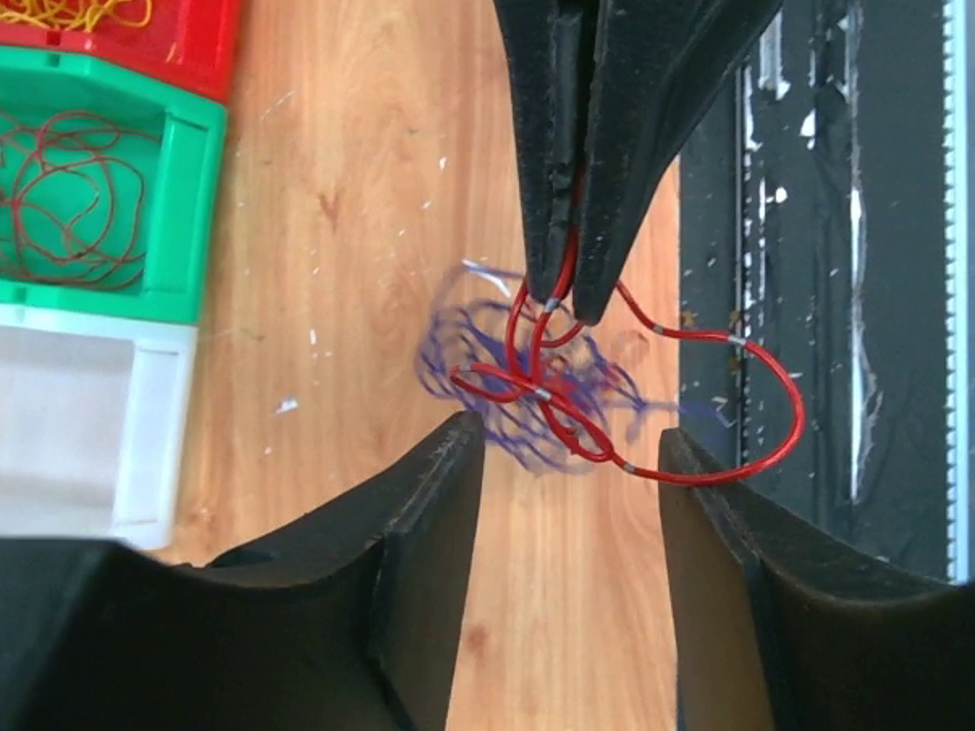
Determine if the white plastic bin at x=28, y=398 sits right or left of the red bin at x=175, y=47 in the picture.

left

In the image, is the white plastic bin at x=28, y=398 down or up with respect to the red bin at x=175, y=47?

down

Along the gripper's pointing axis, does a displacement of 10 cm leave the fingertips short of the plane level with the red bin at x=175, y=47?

Yes

